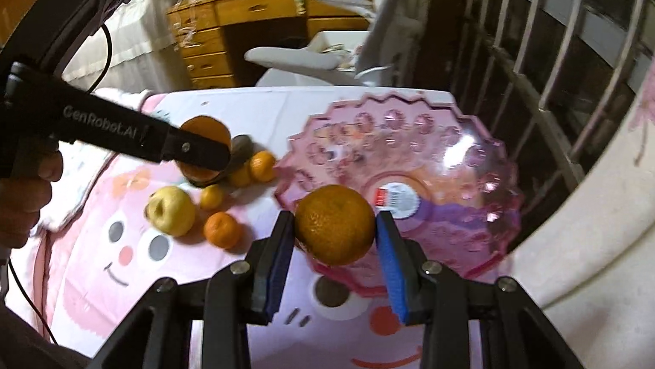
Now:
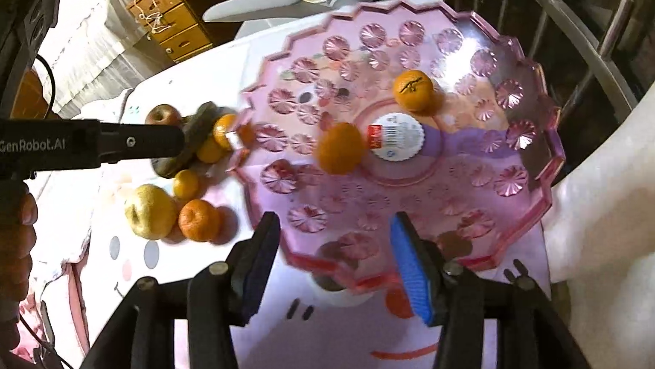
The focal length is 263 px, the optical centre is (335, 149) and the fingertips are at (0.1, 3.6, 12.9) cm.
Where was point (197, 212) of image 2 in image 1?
[225, 222]
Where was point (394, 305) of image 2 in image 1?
[377, 324]
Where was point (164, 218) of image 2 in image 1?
[186, 219]
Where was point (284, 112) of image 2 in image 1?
[316, 163]
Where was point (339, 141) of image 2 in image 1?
[352, 195]
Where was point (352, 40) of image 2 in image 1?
[377, 119]
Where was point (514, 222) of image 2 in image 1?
[475, 267]
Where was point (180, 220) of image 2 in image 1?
[206, 225]
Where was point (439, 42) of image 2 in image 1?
[443, 135]
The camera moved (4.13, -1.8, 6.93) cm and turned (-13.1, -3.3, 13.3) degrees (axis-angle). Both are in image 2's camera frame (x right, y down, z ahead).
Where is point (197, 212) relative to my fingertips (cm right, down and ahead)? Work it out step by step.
Same point in image 1: (225, 222)
Lens distortion: too large to triangulate
Depth by eye ≈ 22.9 cm
Right of the camera ≈ -13.7 cm
Down from the camera ≈ 6.2 cm
From the fingertips = (right, down, depth) - fingertips = (-13.7, 6.2, 22.9) - (0.1, 3.6, 12.9) = (-13.8, 2.6, 10.0) cm
Between the fingers? no
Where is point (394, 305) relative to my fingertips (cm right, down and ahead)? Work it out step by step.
Same point in image 1: (377, 324)
Lens distortion: too large to triangulate
Depth by eye ≈ 18.1 cm
Right of the camera ≈ 4.8 cm
Down from the camera ≈ 12.5 cm
From the fingertips = (right, down, depth) - fingertips = (4.8, 12.5, 18.1) - (0.1, 3.6, 12.9) = (4.7, 8.9, 5.2) cm
Between the fingers? no
